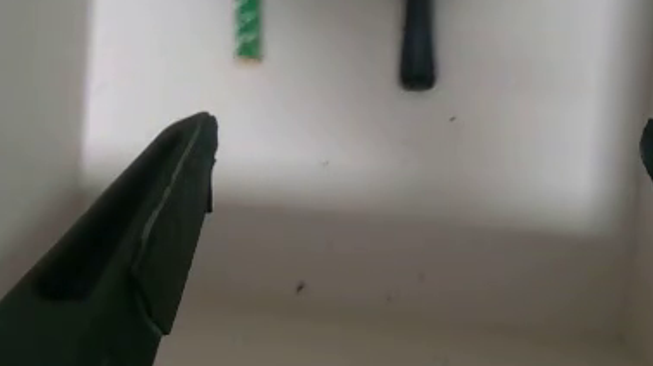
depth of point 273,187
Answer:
Point 273,187 appears at a camera distance of 340 mm.
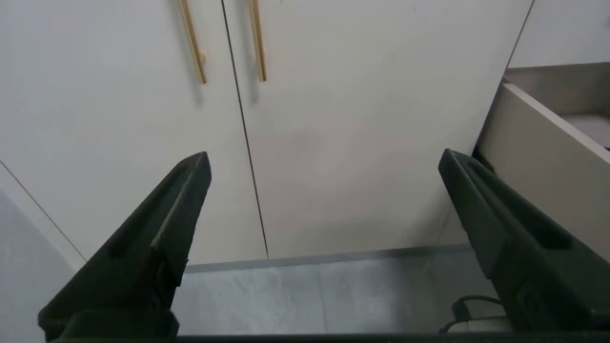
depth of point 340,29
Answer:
Point 340,29 appears at a camera distance of 405 mm.
